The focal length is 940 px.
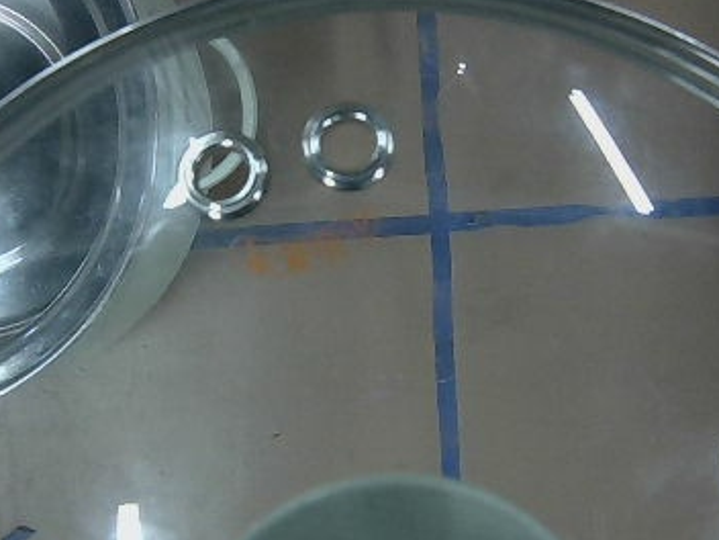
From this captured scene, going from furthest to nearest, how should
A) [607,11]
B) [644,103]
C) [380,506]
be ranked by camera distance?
[644,103] → [607,11] → [380,506]

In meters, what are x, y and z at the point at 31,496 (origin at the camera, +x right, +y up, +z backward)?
(-0.180, -0.124, -0.513)

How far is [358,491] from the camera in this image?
6.30 inches

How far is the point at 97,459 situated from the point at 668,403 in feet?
1.015

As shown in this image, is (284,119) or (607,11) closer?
(607,11)

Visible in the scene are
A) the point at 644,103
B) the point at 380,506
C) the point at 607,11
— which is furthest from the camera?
the point at 644,103

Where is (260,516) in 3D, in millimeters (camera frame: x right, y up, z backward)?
(-54, -134, -512)

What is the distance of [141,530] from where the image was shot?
0.515 meters

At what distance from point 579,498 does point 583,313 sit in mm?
100

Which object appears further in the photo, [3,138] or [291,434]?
[291,434]

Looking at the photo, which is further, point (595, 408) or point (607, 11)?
point (595, 408)

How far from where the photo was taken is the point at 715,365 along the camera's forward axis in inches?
19.83

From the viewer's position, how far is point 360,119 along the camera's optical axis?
1.611 feet

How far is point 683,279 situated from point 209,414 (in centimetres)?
26.1

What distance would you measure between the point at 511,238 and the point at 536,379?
7.7 cm

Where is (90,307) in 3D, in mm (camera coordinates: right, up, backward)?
(-106, -15, -369)

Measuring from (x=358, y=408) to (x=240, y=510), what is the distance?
87 mm

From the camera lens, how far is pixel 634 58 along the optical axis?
0.672ft

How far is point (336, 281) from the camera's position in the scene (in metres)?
0.500

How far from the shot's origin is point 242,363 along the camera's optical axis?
1.657 ft

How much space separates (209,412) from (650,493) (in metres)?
0.242

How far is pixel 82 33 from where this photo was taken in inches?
16.95

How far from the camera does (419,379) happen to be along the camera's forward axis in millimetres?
506
